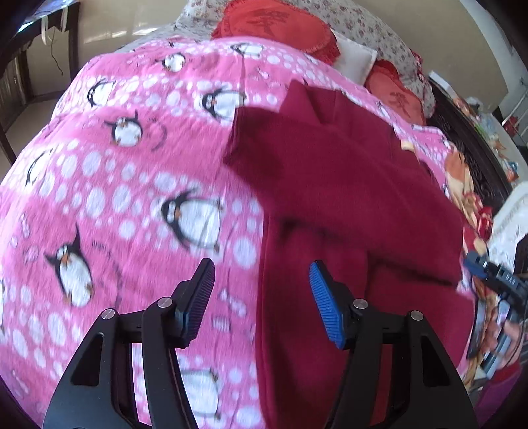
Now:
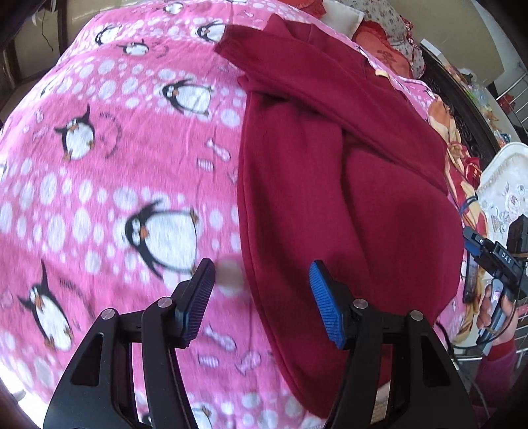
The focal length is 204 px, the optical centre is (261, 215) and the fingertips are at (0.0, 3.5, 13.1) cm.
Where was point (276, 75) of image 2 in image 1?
[299, 193]
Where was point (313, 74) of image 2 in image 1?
[342, 182]
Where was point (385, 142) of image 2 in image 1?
[408, 256]
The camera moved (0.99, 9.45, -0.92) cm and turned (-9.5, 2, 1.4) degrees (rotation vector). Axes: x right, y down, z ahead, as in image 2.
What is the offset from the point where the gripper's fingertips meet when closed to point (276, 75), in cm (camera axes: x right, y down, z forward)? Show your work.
Match in image 1: (299, 193)
Lens distortion: too large to triangulate
Depth by eye ~ 16.8 cm
Right of the camera ~ 1.6 cm
Down from the camera ~ -14.1 cm
From the fingertips = (right, down, depth) - fingertips = (1.6, -14.1, 16.8) - (0.0, 3.5, 13.1) = (1.6, -17.6, 3.7) cm
Between the fingers? no
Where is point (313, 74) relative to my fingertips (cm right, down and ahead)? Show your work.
Match in image 1: (342, 182)
Lens distortion: too large to triangulate
Depth by eye ~ 18.2 cm
Right of the camera ~ 5.9 cm
Down from the camera ~ -15.8 cm
From the fingertips = (right, down, depth) - fingertips = (5.9, -15.8, 18.2) - (0.0, 3.5, 13.1) = (5.9, -19.3, 5.1) cm
Between the fingers? no
